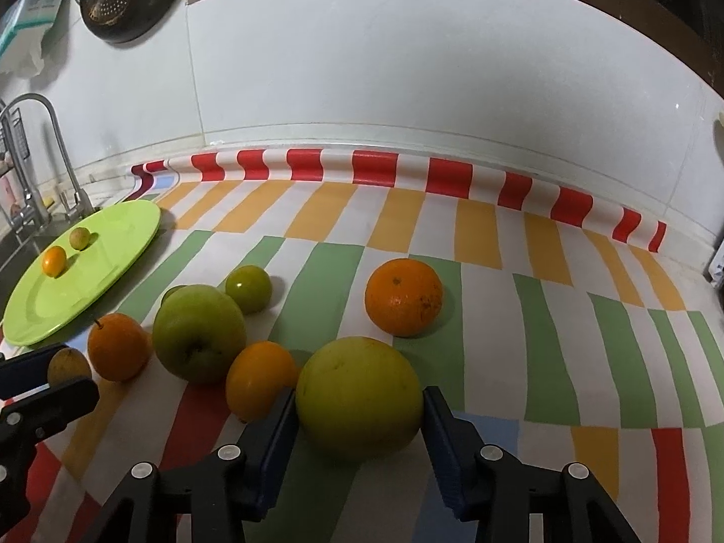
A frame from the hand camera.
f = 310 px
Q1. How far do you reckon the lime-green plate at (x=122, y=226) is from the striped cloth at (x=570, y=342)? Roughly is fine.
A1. 17 inches.

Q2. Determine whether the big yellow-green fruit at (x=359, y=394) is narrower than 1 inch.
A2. No.

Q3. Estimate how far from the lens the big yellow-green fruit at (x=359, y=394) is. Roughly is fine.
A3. 4 inches.

